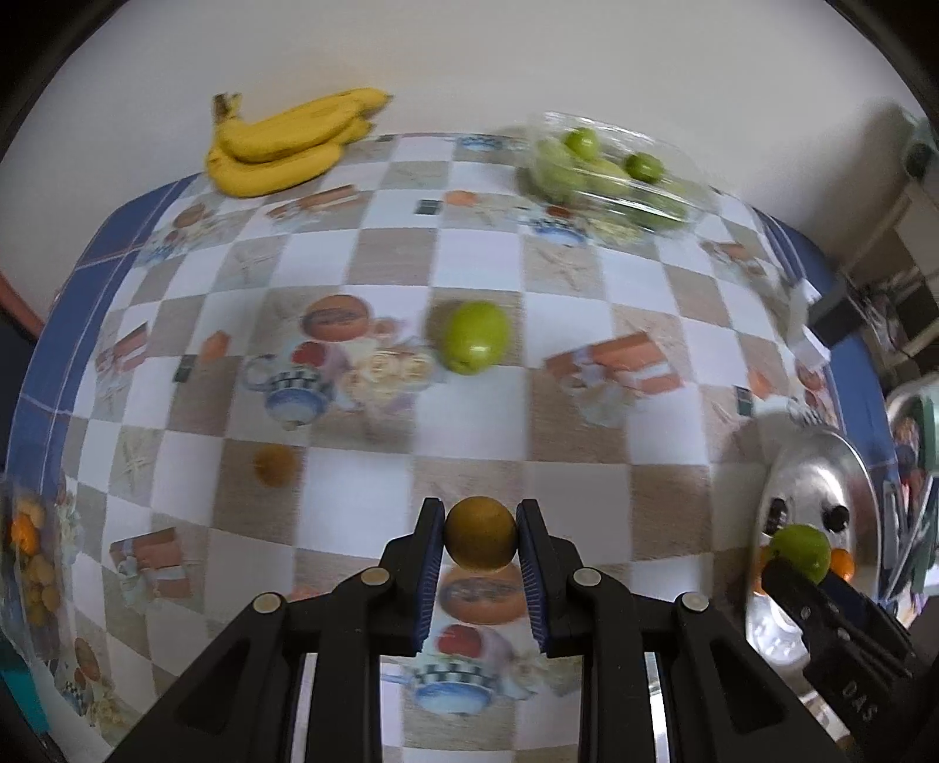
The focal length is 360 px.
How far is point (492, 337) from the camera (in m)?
0.202
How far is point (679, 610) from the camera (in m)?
0.058
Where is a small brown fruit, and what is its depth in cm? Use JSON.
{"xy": [274, 464], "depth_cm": 19.8}
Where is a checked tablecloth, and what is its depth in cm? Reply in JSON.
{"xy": [376, 247], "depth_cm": 25.9}
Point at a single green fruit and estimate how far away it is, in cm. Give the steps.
Pixel: (474, 336)
Edge pixels: (451, 371), (497, 305)
Size in pixels = √((497 - 451)² + (371 - 305)²) = 80 px
Physical size ≈ 4.8 cm
Distance = focal length · physical size / size in pixels = 360 · 4.8 / 80 = 21.6 cm
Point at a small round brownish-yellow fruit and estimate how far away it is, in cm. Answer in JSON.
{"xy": [480, 533], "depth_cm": 10.3}
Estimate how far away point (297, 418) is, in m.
0.209
